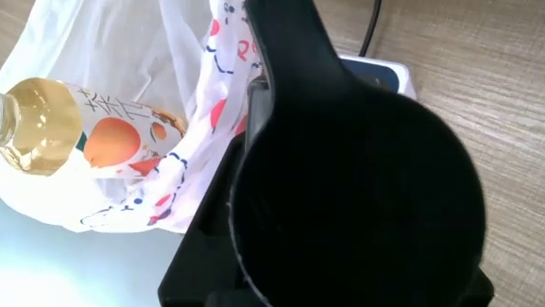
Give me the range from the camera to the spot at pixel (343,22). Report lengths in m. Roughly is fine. Estimated at 0.25 m.
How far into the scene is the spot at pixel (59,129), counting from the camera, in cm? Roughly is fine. Close to 19 cm.
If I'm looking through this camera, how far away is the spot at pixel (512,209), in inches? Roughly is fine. Estimated at 7 in.
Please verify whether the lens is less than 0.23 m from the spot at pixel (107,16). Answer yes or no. No.
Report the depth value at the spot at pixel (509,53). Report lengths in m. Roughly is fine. Depth: 0.20 m.
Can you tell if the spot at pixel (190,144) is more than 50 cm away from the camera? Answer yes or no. No.
